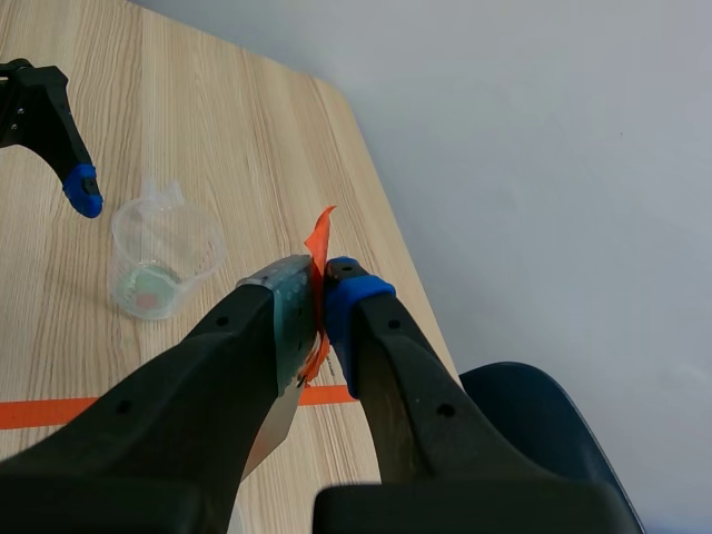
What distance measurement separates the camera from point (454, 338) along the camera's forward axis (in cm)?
125.1

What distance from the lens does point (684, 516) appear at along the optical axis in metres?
1.475

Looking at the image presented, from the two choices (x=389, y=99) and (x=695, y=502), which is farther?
(x=695, y=502)

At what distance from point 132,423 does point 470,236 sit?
1.021 metres

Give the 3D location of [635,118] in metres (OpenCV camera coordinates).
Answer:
(0.505, -0.270, 0.795)

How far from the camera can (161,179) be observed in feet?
1.691

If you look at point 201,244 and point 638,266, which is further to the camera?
point 638,266

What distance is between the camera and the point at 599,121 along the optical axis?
2.677 feet

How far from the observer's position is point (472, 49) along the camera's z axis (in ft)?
2.630

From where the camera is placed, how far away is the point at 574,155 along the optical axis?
0.864 metres

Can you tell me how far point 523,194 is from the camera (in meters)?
0.940

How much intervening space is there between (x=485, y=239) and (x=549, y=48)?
0.422 meters

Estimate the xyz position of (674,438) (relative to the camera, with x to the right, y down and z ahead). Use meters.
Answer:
(0.916, 0.513, 1.261)

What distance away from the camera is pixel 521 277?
42.09 inches

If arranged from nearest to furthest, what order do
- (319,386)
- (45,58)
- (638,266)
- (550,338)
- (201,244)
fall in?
(201,244) → (319,386) → (45,58) → (638,266) → (550,338)

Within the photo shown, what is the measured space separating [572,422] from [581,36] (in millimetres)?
637

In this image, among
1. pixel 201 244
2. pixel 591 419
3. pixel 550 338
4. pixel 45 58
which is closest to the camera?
pixel 201 244

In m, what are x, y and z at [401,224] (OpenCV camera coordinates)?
(0.094, -0.098, 1.067)

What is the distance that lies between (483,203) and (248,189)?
1.899 feet

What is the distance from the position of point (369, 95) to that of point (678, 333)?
0.926 meters

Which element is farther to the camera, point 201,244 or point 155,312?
point 201,244

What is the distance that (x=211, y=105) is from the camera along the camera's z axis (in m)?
0.650

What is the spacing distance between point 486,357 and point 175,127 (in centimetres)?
102.5
